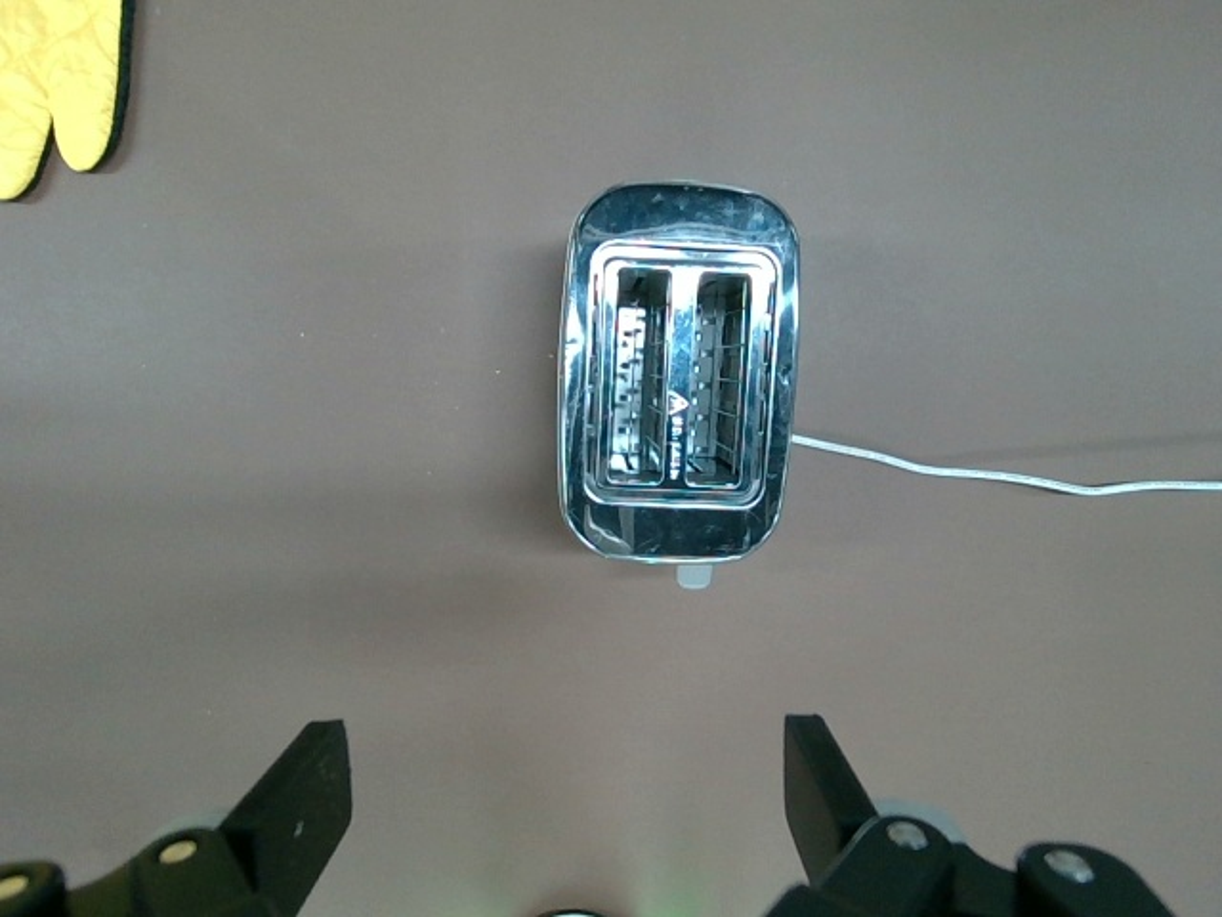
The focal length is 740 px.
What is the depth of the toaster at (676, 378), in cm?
48.0
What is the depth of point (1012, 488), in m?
0.686
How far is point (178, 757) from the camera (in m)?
0.687
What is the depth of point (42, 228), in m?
0.620
